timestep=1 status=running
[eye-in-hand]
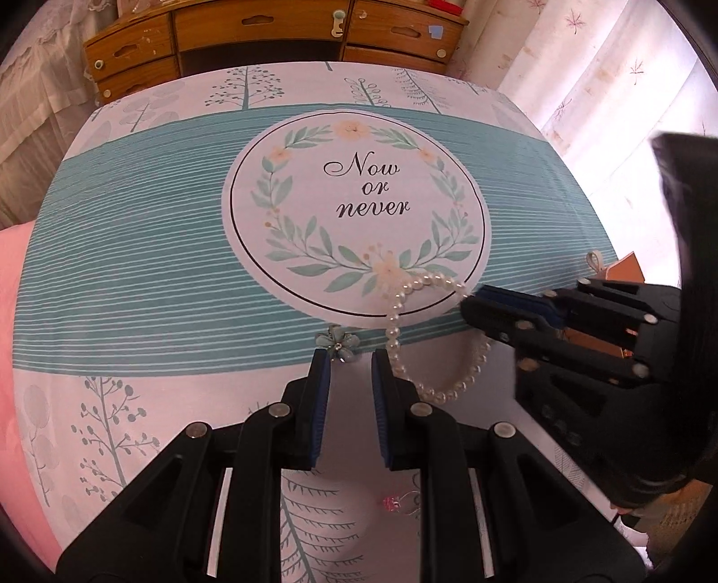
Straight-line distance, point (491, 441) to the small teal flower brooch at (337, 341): 4 inches.
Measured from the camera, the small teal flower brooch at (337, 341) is 6 inches away.
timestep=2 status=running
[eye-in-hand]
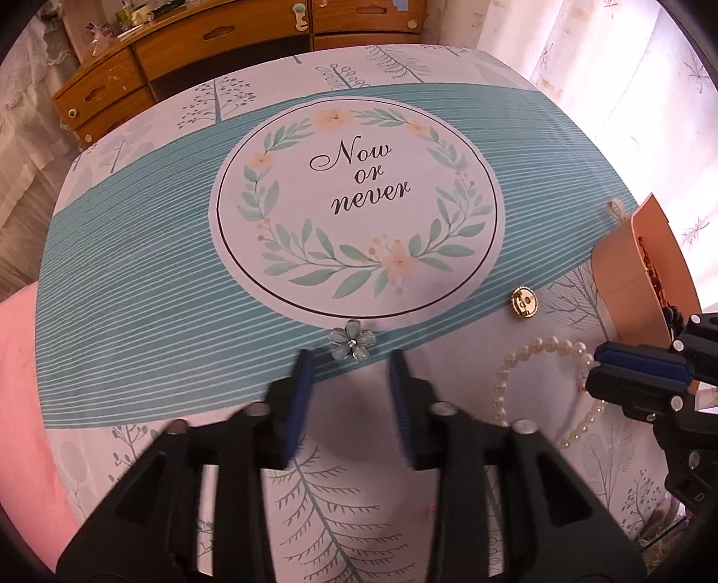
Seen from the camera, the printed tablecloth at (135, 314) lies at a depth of 5 inches.
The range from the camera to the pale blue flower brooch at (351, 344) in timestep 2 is 5 inches.
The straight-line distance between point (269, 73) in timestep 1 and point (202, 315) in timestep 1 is 11 inches.
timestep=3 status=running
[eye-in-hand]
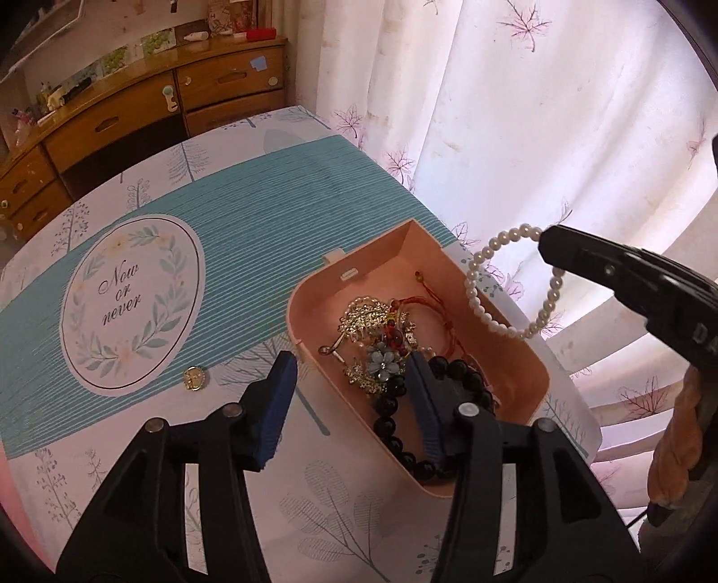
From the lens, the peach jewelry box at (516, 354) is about 7 inches away.
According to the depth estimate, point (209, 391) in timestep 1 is 5 inches from the camera.
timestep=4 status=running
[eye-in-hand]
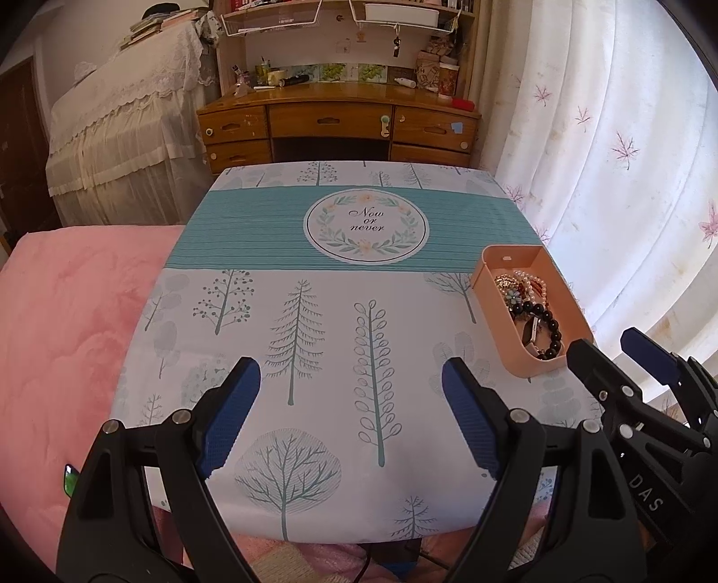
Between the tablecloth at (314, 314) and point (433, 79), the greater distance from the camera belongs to point (433, 79).
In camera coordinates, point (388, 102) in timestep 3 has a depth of 16 inches.
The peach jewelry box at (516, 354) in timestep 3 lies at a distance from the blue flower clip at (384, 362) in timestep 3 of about 4 inches.
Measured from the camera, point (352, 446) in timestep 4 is 9 inches away.
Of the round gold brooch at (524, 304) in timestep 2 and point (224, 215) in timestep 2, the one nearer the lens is the round gold brooch at (524, 304) in timestep 2.
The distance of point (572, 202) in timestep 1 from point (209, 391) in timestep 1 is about 16 inches.
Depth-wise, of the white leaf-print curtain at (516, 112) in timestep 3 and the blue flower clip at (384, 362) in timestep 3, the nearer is the blue flower clip.
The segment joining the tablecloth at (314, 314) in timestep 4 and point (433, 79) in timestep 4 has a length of 52 inches.
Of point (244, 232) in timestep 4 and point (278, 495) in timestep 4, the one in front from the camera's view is point (278, 495) in timestep 4.
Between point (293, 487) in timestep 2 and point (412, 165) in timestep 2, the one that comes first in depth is point (293, 487) in timestep 2.
